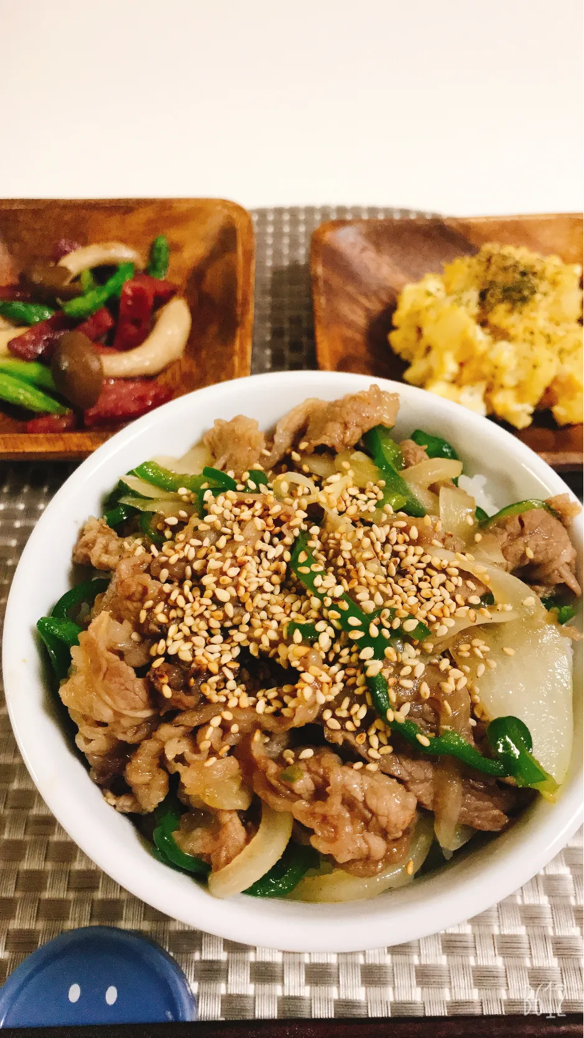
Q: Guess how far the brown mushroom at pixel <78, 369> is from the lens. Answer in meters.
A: roughly 0.260 m
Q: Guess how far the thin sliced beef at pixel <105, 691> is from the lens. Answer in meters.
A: roughly 0.160 m
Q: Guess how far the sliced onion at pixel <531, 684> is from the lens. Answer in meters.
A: roughly 0.170 m
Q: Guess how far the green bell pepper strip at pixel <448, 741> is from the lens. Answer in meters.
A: roughly 0.161 m
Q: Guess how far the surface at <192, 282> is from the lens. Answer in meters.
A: roughly 0.304 m
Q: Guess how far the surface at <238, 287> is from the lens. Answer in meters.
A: roughly 0.285 m
